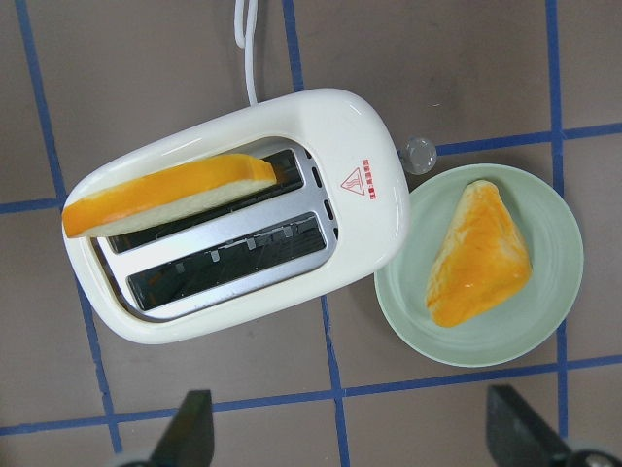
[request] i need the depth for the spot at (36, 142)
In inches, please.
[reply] 17 in
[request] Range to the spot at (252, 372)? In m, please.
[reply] 0.48 m
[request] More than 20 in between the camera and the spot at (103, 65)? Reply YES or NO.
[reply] NO
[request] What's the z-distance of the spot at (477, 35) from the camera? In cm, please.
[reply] 41 cm
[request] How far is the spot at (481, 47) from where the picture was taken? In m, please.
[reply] 0.41 m
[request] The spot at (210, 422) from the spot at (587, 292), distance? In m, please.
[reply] 0.44 m
